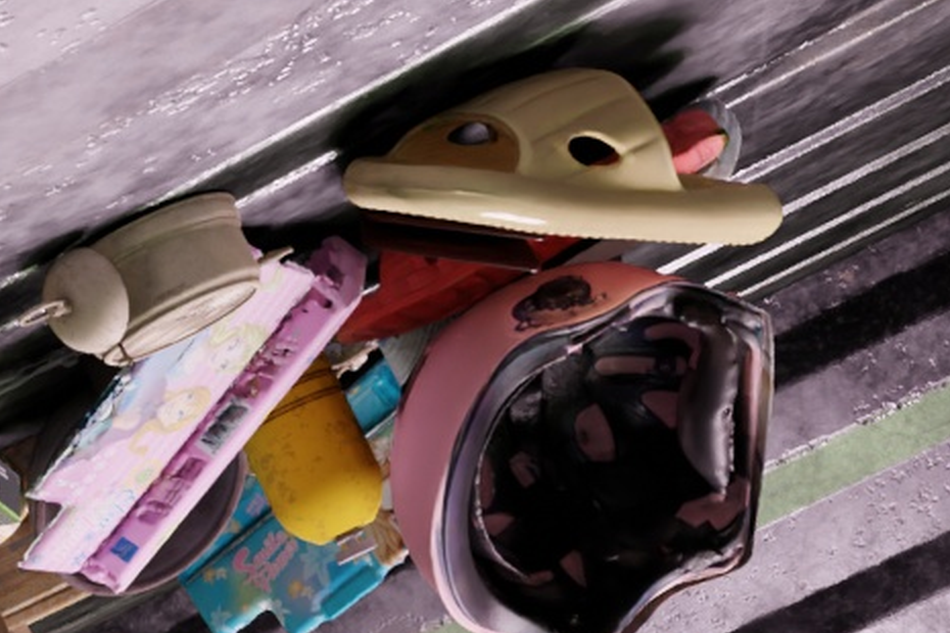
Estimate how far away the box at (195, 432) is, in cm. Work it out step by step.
Endpoints: (332, 236), (56, 575)
Real span ≈ 23.5 cm
Span in pixels = √((332 - 56)² + (575 - 236)²) = 437 px
Focal length ≈ 1870 px
Depth = focal length × real span / span in pixels = 1870 × 23.5 / 437 = 100.6 cm
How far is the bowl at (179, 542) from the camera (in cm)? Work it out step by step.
Endpoints: (29, 464), (245, 464)
Real span ≈ 13.2 cm
Span in pixels = 245 - 29 = 216 px
Depth = focal length × real span / span in pixels = 1870 × 13.2 / 216 = 114.3 cm
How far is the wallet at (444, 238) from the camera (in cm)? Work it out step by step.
Endpoints: (362, 227), (546, 258)
Real span ≈ 9.4 cm
Span in pixels = √((546 - 362)² + (258 - 227)²) = 187 px
Depth = focal length × real span / span in pixels = 1870 × 9.4 / 187 = 94.0 cm
